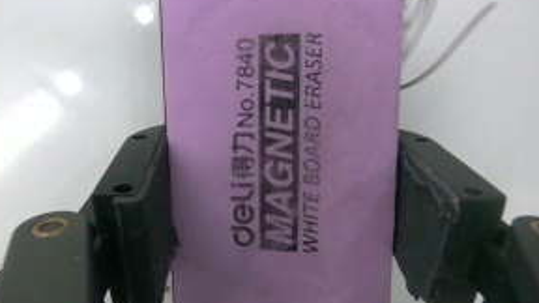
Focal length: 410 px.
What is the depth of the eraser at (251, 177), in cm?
9.7
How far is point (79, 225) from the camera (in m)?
0.07
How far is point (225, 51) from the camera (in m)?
0.09
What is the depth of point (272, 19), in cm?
8.9
